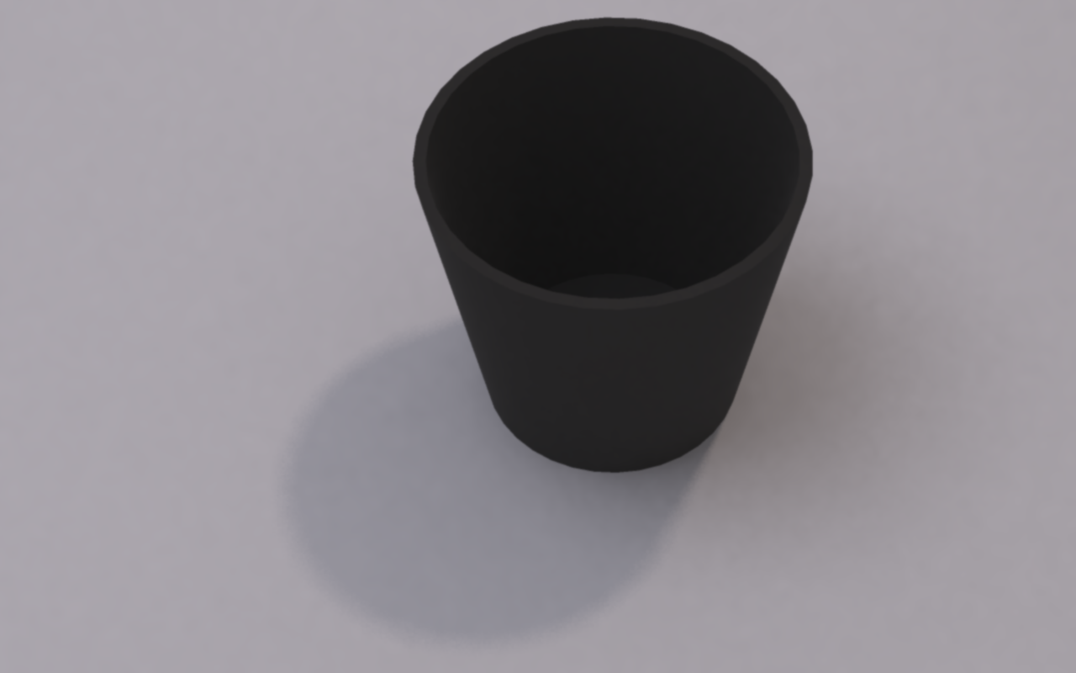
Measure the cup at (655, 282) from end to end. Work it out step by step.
Actual span ≈ 10.6 cm
Edges: (562, 23), (710, 435)
Span in the image = √((710 − 562)² + (435 − 23)²) = 438 px
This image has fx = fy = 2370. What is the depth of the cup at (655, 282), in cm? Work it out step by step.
Distance = focal length × actual span / span in the image = 2370 × 10.6 / 438 = 57.4 cm
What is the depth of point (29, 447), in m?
0.584
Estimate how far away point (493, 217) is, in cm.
57.9
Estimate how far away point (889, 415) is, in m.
0.584
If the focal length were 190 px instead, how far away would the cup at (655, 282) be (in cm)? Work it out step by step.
Distance = focal length × actual span / span in the image = 190 × 10.6 / 438 = 4.6 cm
